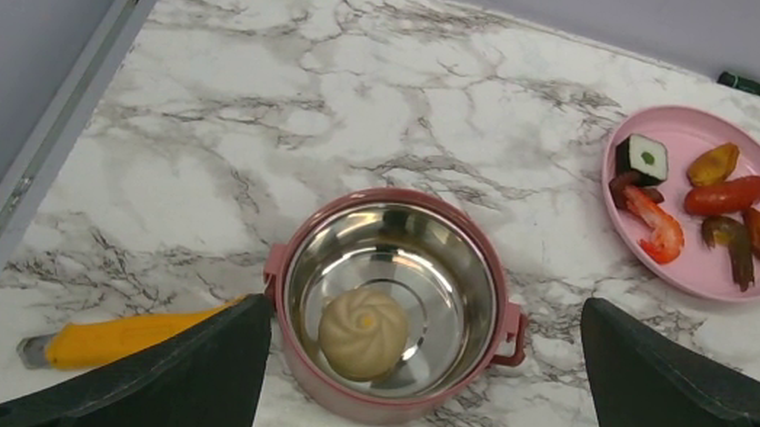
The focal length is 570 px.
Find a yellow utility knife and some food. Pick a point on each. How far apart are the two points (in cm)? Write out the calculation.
Yellow utility knife: at (95, 344), depth ≈ 34.7 cm
Food: at (364, 326), depth ≈ 36.3 cm
Offset across the image ≈ 16.4 cm
Depth offset = 36.3 − 34.7 = 1.6 cm
Total distance = √(offset across the image² + depth offset²) = √(16.4² + 1.6²) = 16.5 cm
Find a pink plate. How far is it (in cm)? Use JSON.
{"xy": [689, 131], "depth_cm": 55.6}
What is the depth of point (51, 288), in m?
0.370
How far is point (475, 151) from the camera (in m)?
0.499
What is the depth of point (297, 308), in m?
0.367
